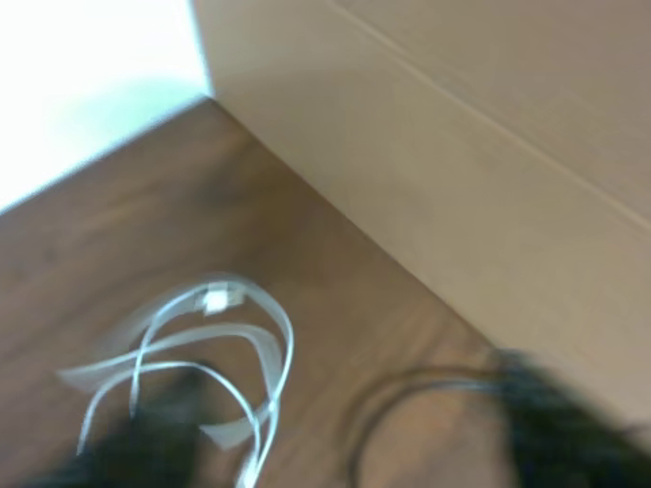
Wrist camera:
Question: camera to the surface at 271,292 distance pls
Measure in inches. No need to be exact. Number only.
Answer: 13

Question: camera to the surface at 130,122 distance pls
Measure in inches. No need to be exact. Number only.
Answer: 15

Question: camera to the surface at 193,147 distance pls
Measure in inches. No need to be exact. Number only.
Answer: 15

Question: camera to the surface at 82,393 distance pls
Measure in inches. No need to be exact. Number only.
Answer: 11

